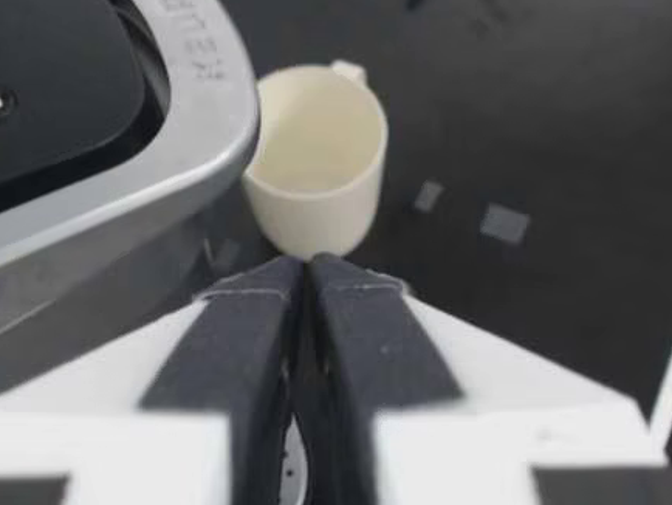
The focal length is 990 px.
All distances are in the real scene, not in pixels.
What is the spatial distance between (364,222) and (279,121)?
6.9 cm

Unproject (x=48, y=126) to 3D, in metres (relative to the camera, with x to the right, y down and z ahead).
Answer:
(-0.065, -0.029, 0.221)

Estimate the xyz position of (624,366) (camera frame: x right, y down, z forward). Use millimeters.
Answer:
(143, 57, 496)

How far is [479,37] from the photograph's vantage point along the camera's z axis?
58.1 cm

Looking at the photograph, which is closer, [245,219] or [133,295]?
[133,295]

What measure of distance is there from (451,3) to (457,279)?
0.584ft

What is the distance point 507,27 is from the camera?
583 mm

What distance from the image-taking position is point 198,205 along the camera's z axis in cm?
23.5

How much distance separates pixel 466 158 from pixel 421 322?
0.467 metres

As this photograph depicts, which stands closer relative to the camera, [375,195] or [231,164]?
[231,164]

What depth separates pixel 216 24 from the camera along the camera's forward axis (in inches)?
9.79

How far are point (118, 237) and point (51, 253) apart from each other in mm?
16

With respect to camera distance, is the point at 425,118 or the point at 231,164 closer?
the point at 231,164

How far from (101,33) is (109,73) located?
0.043 ft

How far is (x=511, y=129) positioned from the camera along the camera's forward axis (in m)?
0.556

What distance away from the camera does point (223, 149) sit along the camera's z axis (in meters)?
0.230

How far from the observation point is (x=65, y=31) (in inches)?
9.27

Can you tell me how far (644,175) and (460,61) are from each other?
123mm

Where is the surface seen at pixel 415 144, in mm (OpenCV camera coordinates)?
(45, -61, 556)

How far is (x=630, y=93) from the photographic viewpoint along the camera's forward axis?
56.0 cm

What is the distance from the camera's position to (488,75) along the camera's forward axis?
1.874 feet
